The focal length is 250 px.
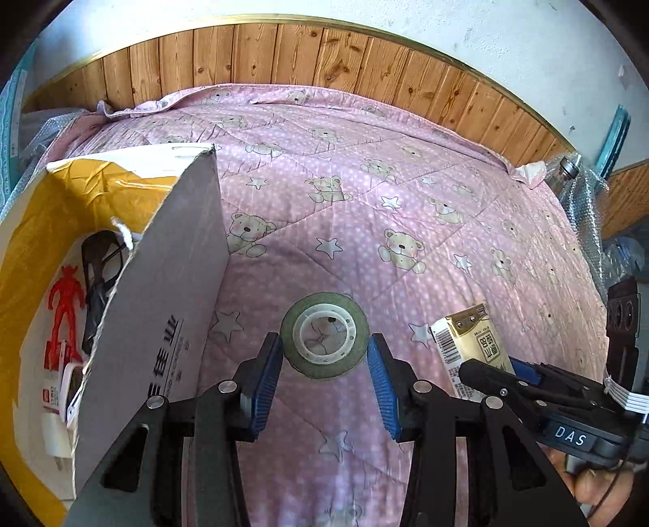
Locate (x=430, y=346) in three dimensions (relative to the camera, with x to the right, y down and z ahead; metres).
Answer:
(0.101, 0.068, 0.215)

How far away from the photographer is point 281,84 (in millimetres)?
417

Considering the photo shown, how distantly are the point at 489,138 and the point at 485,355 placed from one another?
65.2 cm

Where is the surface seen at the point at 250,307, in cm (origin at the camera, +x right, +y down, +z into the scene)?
(-6.4, 2.8, 20.6)

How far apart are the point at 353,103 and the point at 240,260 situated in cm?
45.0

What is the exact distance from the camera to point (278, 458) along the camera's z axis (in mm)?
143

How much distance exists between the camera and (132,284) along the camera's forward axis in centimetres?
7.6

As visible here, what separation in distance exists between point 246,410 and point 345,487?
139mm

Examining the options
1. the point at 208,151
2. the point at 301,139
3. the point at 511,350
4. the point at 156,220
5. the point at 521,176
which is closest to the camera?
the point at 156,220

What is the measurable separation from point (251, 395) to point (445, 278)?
0.836 feet

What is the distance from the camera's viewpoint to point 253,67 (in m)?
0.374

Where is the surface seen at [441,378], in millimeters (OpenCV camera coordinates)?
(108, 95, 198)

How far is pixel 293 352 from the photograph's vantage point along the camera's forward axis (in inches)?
4.76

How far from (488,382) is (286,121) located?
49.3 centimetres

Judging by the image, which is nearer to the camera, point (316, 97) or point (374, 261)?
point (374, 261)

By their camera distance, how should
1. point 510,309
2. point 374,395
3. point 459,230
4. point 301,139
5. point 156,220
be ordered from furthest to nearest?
1. point 301,139
2. point 459,230
3. point 510,309
4. point 374,395
5. point 156,220

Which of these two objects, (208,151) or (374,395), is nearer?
(208,151)

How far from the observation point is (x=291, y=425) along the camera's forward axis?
15.9 centimetres

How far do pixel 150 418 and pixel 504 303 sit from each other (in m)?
0.359

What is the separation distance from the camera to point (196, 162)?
11.7 centimetres

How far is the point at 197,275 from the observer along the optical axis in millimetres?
146

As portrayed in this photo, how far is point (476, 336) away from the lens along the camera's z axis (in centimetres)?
15.0

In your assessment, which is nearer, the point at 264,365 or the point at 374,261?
the point at 264,365
